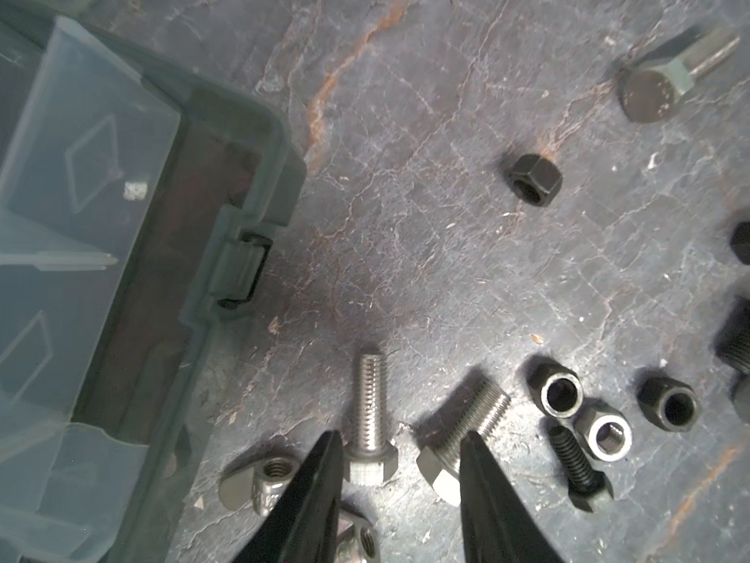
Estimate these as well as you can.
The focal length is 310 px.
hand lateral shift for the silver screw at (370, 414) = left: 1.1 cm
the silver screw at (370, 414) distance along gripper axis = 3.9 cm
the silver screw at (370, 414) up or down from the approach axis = down
